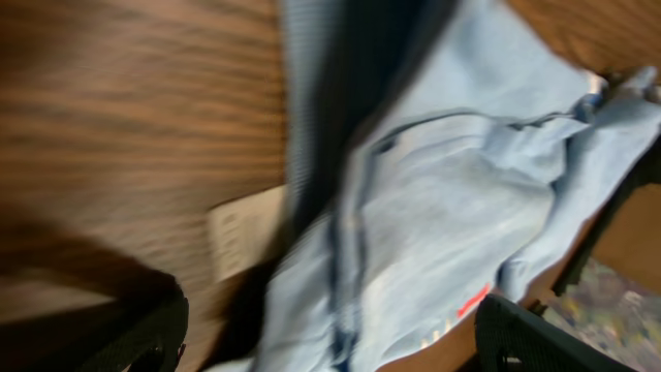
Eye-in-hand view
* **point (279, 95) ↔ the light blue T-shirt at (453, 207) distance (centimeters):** 9
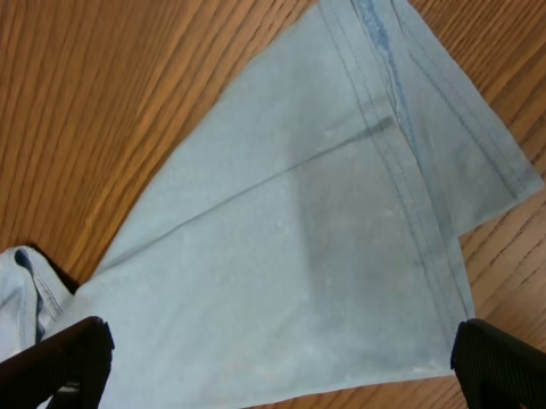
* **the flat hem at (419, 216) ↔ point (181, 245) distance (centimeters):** 16
